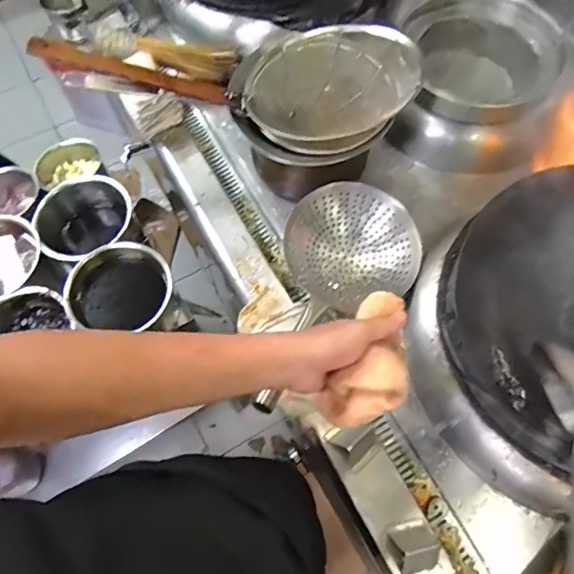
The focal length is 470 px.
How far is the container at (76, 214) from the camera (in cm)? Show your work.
Edge pixels: (33, 219), (131, 219)
Real size ≈ 17.3 cm
Size in the image = 131 - 33 = 98 px
Depth = focal length × real size / size in the image = 470 × 17.3 / 98 = 83.0 cm
